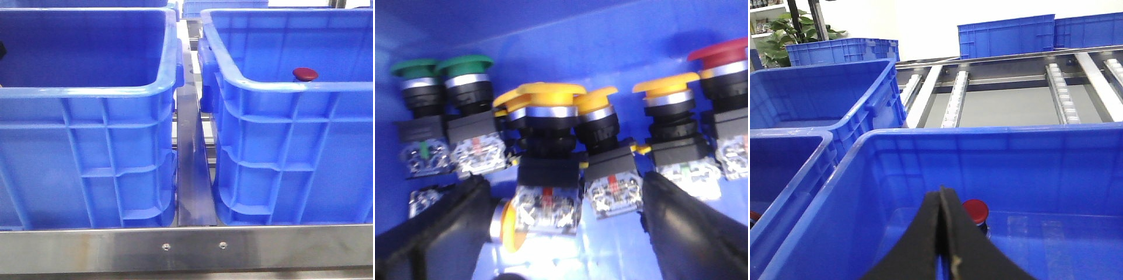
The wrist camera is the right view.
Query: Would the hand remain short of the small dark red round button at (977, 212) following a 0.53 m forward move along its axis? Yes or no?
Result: no
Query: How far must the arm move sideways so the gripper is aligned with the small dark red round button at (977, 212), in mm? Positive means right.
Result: 52
